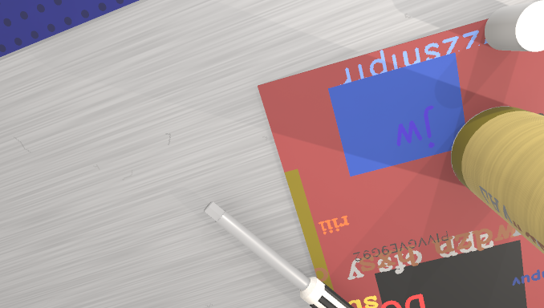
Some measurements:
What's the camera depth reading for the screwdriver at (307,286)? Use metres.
0.229 metres.

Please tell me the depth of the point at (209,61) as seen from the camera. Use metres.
0.207 metres.

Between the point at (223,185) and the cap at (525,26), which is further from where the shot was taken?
The point at (223,185).

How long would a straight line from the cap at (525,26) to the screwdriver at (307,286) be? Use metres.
0.185 metres.

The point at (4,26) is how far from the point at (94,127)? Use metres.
1.033 metres.

